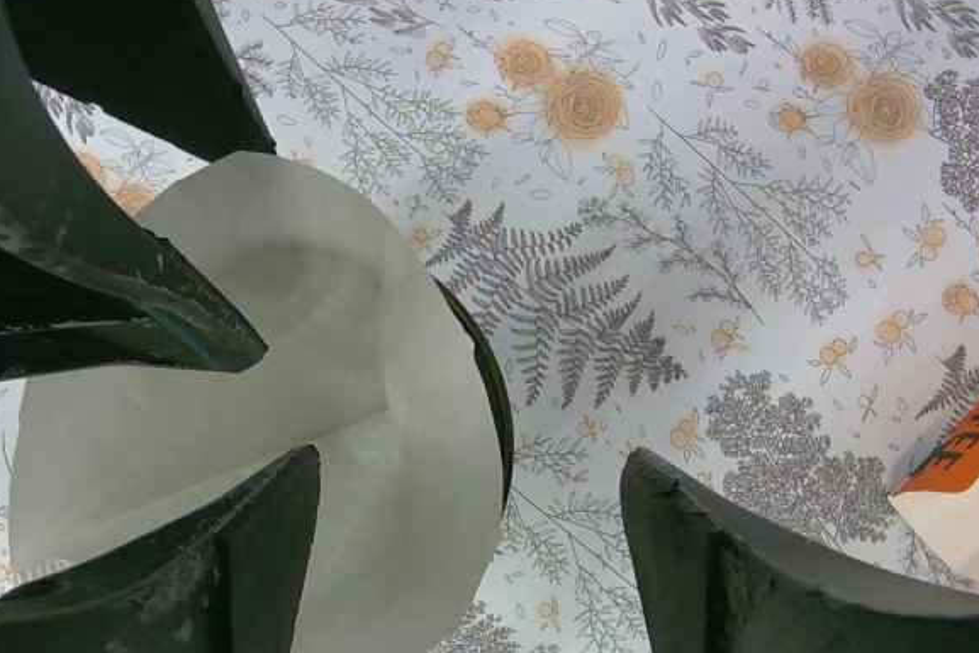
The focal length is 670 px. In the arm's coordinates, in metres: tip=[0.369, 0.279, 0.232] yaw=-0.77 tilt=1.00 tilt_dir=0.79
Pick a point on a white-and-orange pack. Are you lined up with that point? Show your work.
White-and-orange pack: pixel (976, 502)
Going straight down, the gripper lands at: (467, 464)
Error right in the picture ≈ 0.272 m
Error up in the picture ≈ -0.026 m
Picture right, in the arm's axes = (cos(yaw), sin(yaw)) = (cos(-0.77), sin(-0.77)) = (0.718, -0.696)
Picture up, in the arm's axes = (-sin(yaw), cos(yaw)) = (0.696, 0.718)
Move = error right × picture right + error up × picture up = 0.272 × (0.718, -0.696) + (-0.026) × (0.696, 0.718) = (0.177, -0.208) m
Goal = tip + move = (0.369, 0.279) + (0.177, -0.208) = (0.546, 0.071) m
Distance to move = √(0.177² + (-0.208)²) = 0.273 m
Lined up (within 0.02 m)? 0.273 ≥ 0.02, so no
